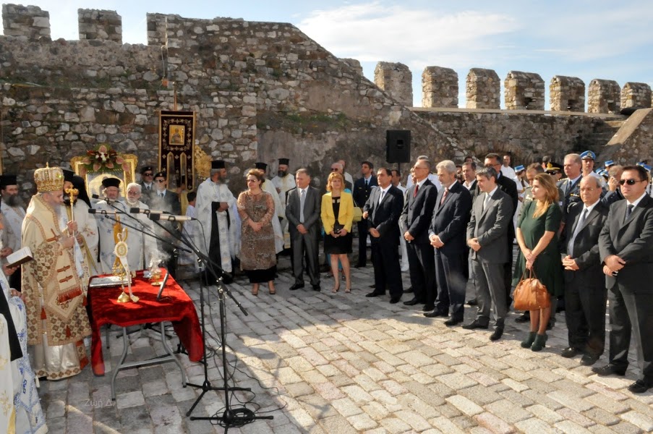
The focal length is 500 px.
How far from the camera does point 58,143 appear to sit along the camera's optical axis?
9281 mm

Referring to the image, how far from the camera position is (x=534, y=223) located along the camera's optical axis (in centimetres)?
541

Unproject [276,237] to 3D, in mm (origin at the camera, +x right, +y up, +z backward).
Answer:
(-925, -382, -9258)

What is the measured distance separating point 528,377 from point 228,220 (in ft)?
19.4

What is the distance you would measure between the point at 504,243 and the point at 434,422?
251 centimetres

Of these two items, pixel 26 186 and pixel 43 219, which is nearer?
pixel 43 219

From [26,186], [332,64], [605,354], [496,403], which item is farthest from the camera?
[332,64]

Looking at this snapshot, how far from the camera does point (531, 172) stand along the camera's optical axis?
732 centimetres

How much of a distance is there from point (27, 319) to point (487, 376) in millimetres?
4484

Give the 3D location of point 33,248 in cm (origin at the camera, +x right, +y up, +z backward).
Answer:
(-288, -31, -491)

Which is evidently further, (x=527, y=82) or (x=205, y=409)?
(x=527, y=82)

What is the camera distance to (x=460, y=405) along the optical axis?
4277mm

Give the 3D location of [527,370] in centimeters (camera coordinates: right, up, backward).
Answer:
(198, -152, -493)

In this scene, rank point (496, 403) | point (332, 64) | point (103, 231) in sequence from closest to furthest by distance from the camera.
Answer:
1. point (496, 403)
2. point (103, 231)
3. point (332, 64)

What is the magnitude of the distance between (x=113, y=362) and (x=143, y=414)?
1410mm

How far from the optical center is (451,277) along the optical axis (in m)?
6.38

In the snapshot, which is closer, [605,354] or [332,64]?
[605,354]

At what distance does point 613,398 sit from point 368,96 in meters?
9.04

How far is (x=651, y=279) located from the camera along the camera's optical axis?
4332mm

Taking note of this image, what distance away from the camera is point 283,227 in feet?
32.9

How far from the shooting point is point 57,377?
498cm

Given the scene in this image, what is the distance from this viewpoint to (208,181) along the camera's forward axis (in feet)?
29.7

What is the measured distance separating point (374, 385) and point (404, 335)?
1425 mm
